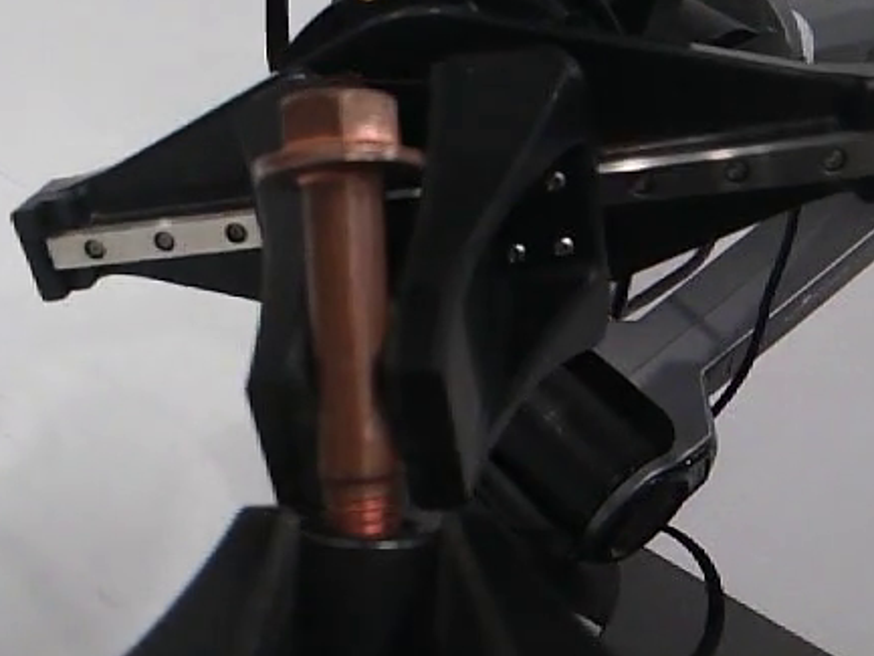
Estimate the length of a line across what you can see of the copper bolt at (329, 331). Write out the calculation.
Physical size ≈ 4.5 cm
Endpoints: (322, 485), (341, 88)
Size in pixels = √((341 − 322)² + (485 − 88)²) = 397 px
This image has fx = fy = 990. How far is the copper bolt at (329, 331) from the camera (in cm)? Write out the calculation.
Depth = focal length × physical size / size in pixels = 990 × 4.5 / 397 = 11.2 cm
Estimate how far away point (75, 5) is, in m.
0.64
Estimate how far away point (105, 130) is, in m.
0.67
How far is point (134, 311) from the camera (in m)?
0.62
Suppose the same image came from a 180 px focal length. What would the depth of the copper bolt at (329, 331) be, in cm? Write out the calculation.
Depth = focal length × physical size / size in pixels = 180 × 4.5 / 397 = 2.0 cm
